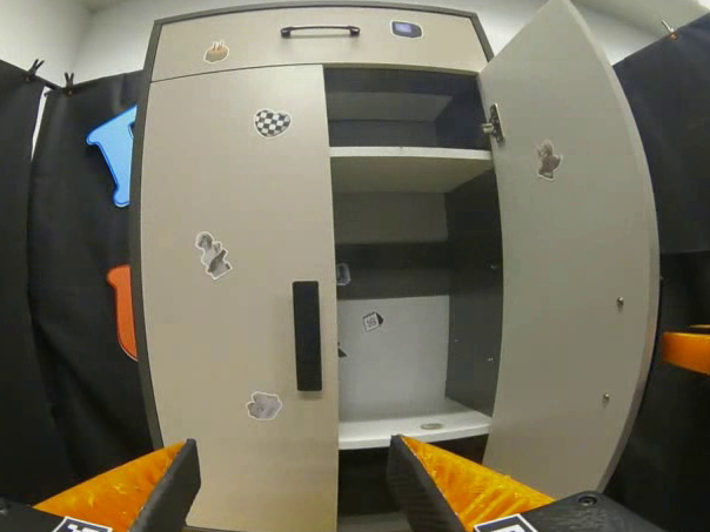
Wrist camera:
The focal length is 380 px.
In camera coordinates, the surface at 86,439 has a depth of 0.786 metres.
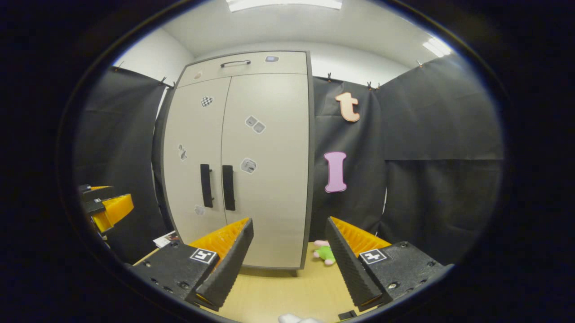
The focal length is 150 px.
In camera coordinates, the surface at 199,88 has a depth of 0.378 metres.
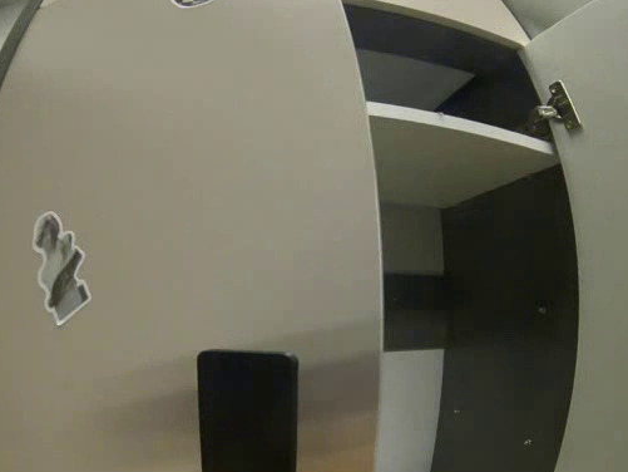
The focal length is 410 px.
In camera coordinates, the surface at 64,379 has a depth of 0.182 metres.
